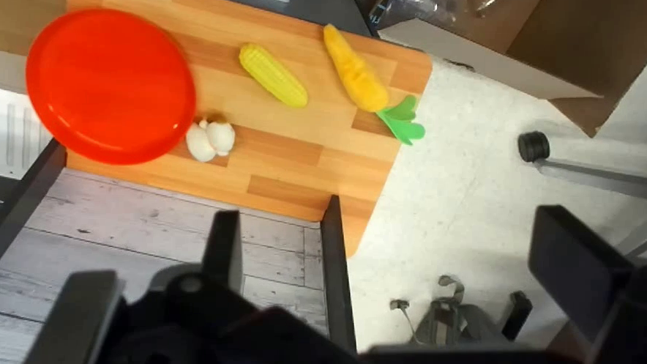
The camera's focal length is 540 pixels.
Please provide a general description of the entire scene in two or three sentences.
The photograph looks down upon a light-brown wooden surface that holds a round red plate, a yellow corn cob, a small white bulb-shaped item and a yellow-orange carrot with a green top. Pale wood-grain panelling appears at the lower left, while a light-coloured floor and an open cardboard box are visible on the right. Dark parts of the gripper occupy the lower edge of the view.
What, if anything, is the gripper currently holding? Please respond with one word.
Nothing
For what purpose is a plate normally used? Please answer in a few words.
Serving or holding food
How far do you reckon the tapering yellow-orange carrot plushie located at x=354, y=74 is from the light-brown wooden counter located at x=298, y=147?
Roughly 11.9 cm.
